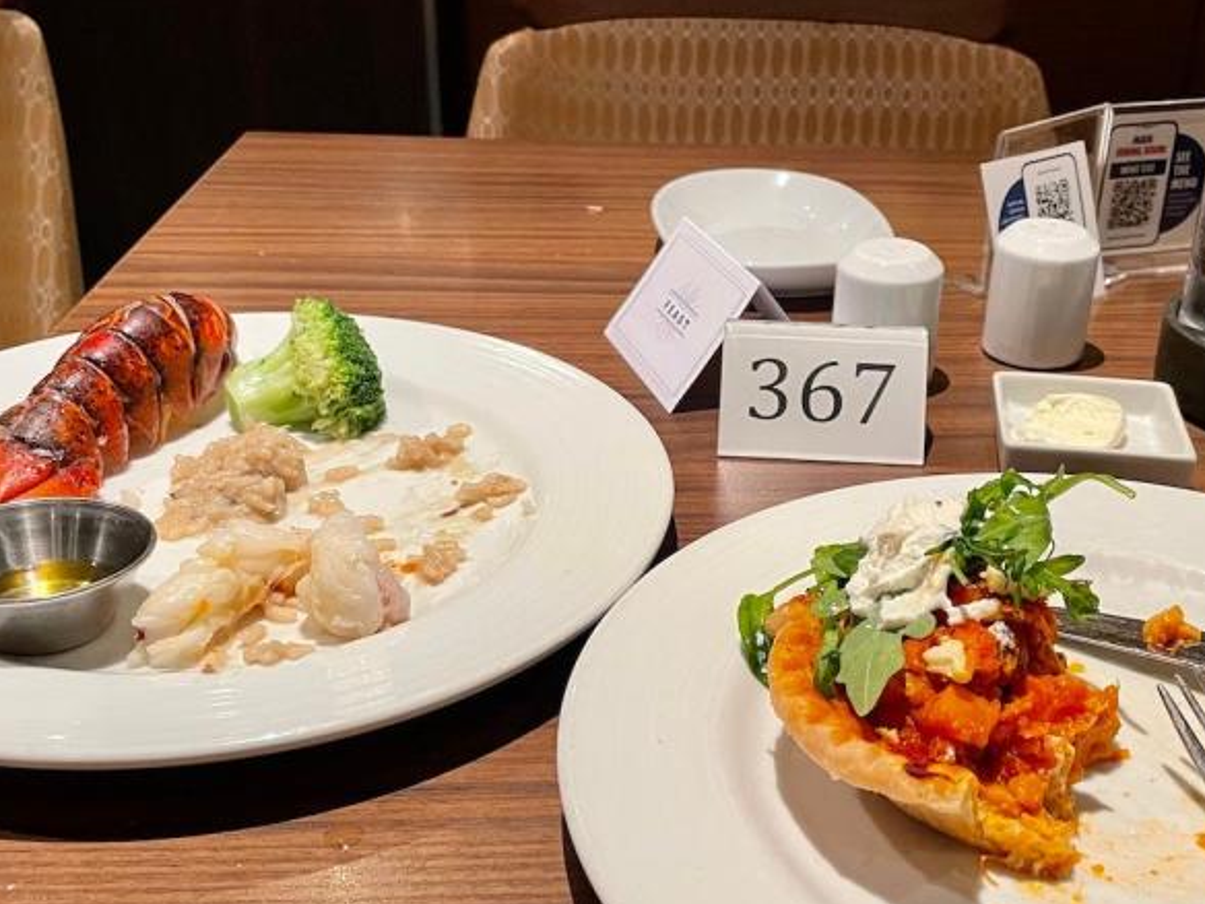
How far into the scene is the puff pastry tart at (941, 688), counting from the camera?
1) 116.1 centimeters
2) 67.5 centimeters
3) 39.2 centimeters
3)
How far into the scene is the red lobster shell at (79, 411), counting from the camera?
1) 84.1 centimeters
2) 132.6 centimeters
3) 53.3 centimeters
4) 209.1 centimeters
3)
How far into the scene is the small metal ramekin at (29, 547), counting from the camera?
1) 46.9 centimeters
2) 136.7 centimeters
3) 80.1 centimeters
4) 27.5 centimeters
1)
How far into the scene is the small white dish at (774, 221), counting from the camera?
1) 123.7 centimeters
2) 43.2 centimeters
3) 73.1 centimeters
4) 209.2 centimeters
3)
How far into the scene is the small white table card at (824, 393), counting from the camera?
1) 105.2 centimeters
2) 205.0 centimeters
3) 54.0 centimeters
3)
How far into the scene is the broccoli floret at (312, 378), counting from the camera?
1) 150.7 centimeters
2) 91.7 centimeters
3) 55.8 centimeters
3)
